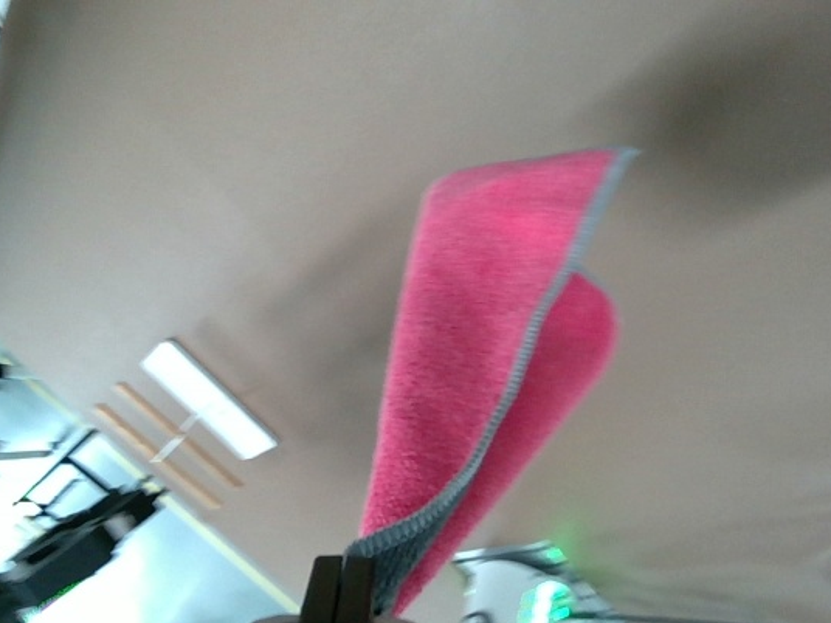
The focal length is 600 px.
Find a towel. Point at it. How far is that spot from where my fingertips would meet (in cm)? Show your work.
Where the fingertips would meet: pixel (347, 592), depth ≈ 16.4 cm
Towel: pixel (504, 333), depth ≈ 19.1 cm
Ahead = object depth − fingertip depth = 19.1 − 16.4 = 2.7 cm
Right of the fingertips ≈ 4.8 cm
Down from the fingertips ≈ -7.3 cm
Total distance = √(ahead² + right² + down²) = √(2.7² + 4.8² + (-7.3)²) = 9.1 cm
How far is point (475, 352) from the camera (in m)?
0.191
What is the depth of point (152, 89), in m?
0.659
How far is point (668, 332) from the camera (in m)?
0.576
